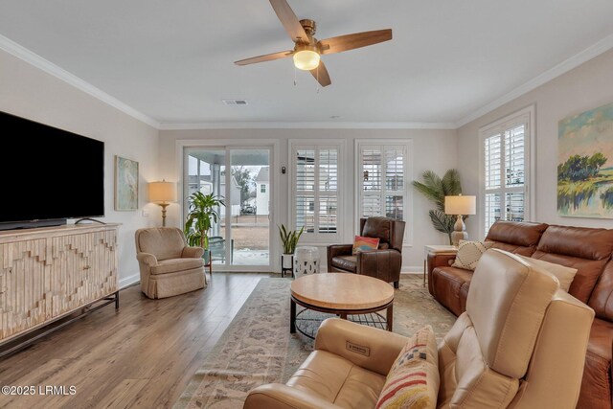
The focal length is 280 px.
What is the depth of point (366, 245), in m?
4.137
